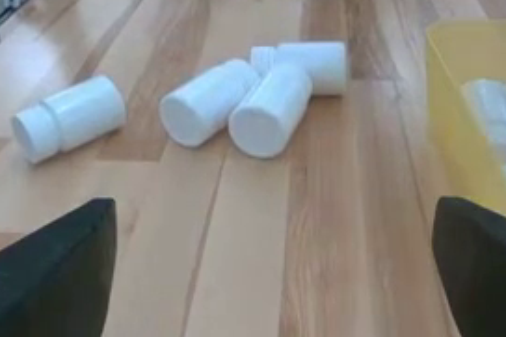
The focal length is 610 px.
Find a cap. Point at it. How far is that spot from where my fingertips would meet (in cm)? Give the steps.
Where the fingertips would meet: pixel (278, 219), depth ≈ 10.9 cm
Cap: pixel (38, 131), depth ≈ 39.6 cm
Forward = object depth − fingertip depth = 39.6 − 10.9 = 28.7 cm
Right of the fingertips ≈ -13.0 cm
Down from the fingertips ≈ -0.9 cm
Distance = √(forward² + right² + down²) = √(28.7² + (-13.0)² + (-0.9)²) = 31.5 cm
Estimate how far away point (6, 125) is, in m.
0.46
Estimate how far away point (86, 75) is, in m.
0.52
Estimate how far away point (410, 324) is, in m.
0.28
